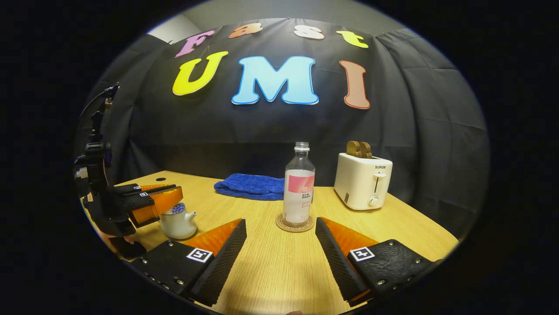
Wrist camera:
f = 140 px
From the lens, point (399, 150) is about 20 inches away.
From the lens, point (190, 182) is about 19 inches away.
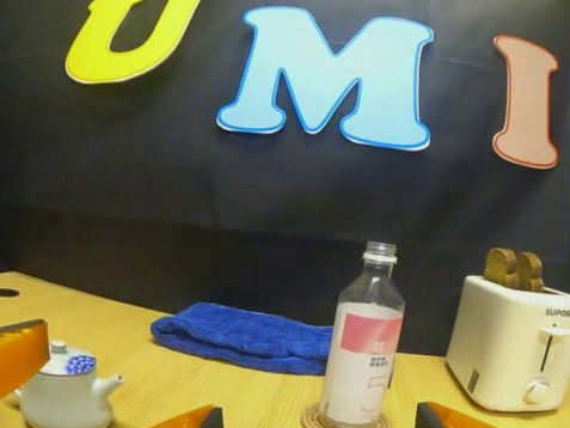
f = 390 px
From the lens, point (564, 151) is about 22 inches away.
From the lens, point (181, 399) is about 13 inches away.
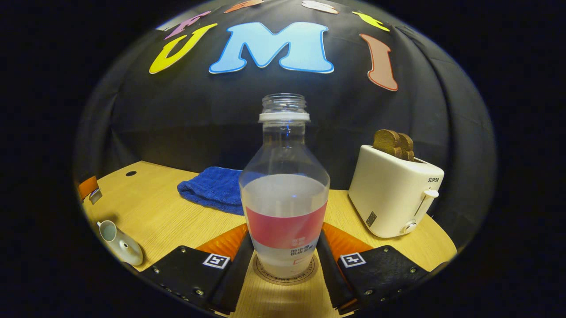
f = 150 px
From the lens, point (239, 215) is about 10 inches away.
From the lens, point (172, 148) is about 15 inches away.
